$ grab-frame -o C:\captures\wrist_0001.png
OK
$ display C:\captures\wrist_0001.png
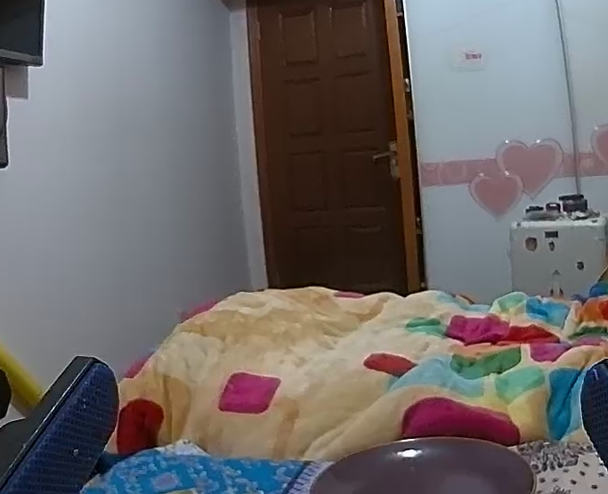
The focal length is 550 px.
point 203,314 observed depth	1.08 m
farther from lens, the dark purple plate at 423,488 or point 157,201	point 157,201
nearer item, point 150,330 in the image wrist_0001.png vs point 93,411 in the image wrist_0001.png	point 93,411 in the image wrist_0001.png
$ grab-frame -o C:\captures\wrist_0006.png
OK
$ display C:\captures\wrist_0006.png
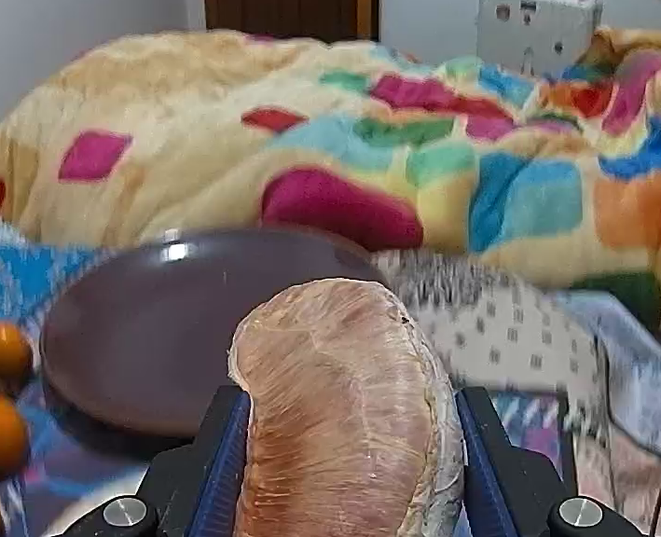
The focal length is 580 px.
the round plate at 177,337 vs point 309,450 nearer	point 309,450
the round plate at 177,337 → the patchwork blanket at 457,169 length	0.37 m
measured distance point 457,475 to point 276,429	0.04 m
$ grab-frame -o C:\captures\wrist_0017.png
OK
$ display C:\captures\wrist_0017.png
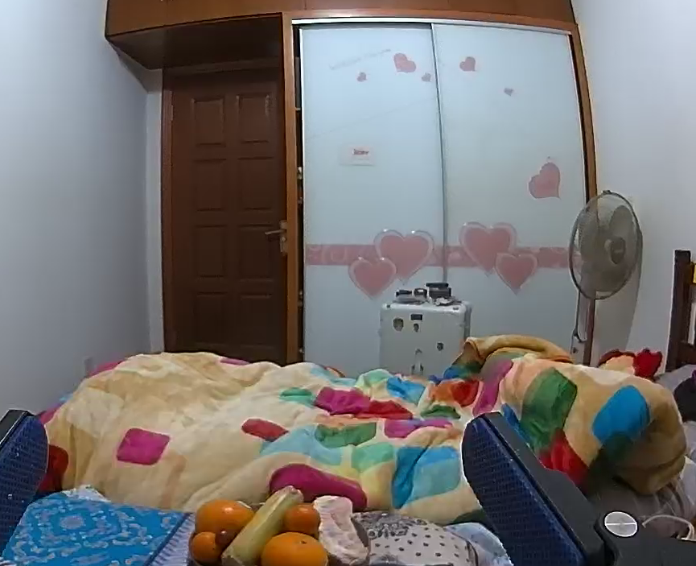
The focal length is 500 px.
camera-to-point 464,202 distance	2.33 m
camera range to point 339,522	0.49 m
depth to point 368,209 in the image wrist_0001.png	2.95 m
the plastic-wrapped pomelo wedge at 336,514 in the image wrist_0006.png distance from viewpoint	0.10 m
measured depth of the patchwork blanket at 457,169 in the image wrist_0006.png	0.58 m
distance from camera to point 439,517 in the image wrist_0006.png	0.09 m
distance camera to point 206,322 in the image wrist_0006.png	0.32 m
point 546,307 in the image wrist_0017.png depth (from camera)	2.32 m
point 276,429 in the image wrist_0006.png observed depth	0.11 m
